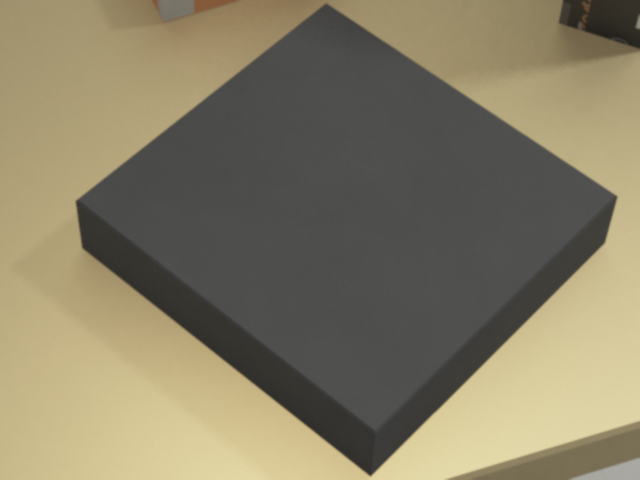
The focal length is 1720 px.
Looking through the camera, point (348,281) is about 26 in away.
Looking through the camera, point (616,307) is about 27 in away.
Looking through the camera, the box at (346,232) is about 26 in away.
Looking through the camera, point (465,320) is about 25 in away.
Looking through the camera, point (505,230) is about 26 in away.
